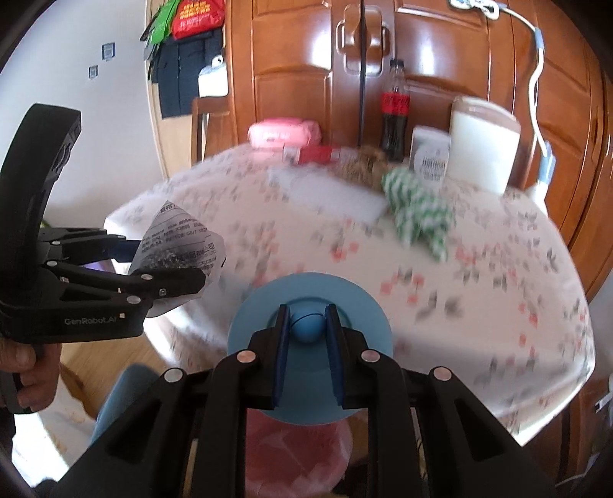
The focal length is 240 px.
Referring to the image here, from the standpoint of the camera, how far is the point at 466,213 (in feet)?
0.997

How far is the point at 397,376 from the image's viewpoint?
6.2cm

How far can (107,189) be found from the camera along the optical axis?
1.340 m

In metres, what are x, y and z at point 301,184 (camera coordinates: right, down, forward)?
(-0.003, -0.105, 0.345)

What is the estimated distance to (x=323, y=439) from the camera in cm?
57.6

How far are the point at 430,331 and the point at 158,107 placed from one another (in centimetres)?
211.9

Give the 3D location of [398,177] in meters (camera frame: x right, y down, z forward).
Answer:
(0.109, -0.087, 0.244)

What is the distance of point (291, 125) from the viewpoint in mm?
505

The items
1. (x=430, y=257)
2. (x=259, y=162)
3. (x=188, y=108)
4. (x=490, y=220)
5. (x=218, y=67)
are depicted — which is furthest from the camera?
(x=188, y=108)

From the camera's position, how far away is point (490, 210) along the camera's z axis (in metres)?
0.317

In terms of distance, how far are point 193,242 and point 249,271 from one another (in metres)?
0.096

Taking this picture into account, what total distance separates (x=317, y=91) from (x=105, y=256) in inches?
23.33

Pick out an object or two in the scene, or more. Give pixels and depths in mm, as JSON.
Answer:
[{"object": "wooden wardrobe", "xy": [299, 57], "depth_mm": 457}, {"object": "blue bin lid", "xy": [310, 299], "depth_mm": 130}]

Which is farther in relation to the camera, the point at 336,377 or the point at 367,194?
the point at 367,194

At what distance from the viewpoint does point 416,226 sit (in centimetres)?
22.5

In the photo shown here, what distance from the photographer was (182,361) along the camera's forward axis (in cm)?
54.6

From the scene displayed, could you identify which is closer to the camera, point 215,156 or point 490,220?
point 490,220

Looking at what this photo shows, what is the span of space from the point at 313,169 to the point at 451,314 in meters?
0.302
